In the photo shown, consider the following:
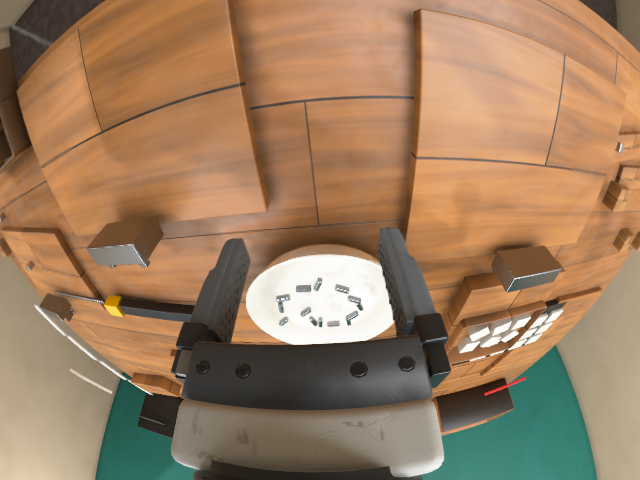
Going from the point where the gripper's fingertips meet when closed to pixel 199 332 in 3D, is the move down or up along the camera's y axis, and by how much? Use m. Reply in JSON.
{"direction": "down", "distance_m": 0.031}

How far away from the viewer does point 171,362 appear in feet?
1.978

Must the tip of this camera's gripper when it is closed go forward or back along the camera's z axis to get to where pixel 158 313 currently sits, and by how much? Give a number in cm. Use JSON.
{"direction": "forward", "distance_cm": 24.8}

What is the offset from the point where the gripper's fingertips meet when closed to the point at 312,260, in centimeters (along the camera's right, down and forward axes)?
(-0.5, 2.3, 18.2)

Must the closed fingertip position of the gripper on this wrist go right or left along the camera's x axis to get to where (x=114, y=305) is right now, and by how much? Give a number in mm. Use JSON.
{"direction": "left", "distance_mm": 390}

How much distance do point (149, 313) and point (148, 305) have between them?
0.049 feet

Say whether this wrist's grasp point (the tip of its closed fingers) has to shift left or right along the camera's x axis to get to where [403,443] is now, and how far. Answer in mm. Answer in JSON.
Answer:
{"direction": "right", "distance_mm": 23}

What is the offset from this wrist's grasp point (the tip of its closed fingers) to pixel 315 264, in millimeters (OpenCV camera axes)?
(-1, 29, 191)

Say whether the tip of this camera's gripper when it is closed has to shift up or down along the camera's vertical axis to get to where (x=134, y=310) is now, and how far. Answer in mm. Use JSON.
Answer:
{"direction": "down", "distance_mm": 130}

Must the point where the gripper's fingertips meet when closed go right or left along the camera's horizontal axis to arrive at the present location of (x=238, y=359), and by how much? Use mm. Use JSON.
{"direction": "left", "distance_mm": 19}

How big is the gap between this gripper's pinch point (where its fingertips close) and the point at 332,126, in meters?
0.140

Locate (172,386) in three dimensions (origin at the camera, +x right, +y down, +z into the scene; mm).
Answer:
(-553, 550, 726)

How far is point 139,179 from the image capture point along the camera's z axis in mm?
225

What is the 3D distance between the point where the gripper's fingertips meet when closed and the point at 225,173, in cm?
14.7

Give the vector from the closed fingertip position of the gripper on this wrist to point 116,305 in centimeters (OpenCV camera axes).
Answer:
(-38.5, 12.3, 23.3)

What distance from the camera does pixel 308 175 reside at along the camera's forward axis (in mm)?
251

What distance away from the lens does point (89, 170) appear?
0.210m

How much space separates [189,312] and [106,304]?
0.639ft

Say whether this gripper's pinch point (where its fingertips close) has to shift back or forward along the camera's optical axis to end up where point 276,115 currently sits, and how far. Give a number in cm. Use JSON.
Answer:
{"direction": "forward", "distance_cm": 8.0}
